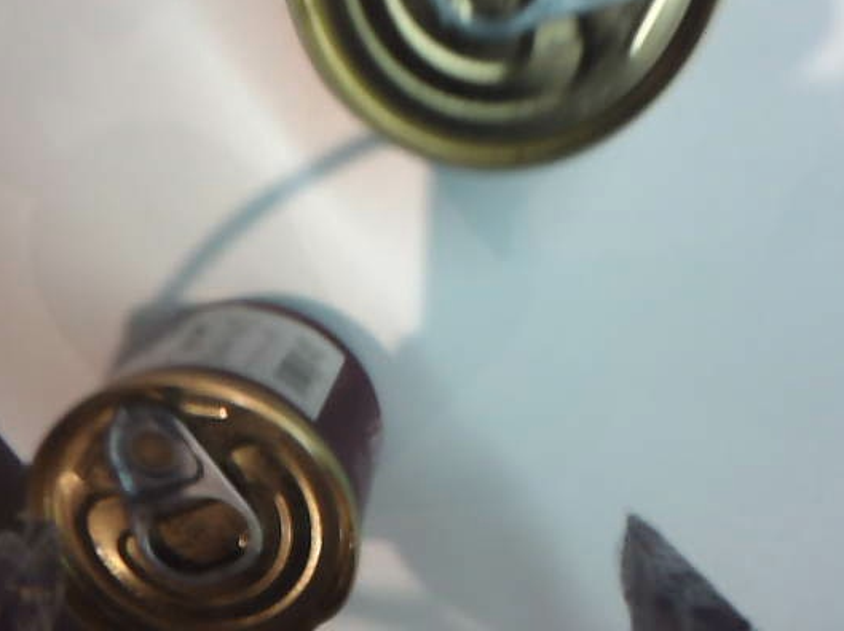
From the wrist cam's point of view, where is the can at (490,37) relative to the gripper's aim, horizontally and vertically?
19 millimetres right and 56 millimetres up
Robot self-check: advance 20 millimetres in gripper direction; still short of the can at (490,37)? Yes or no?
yes
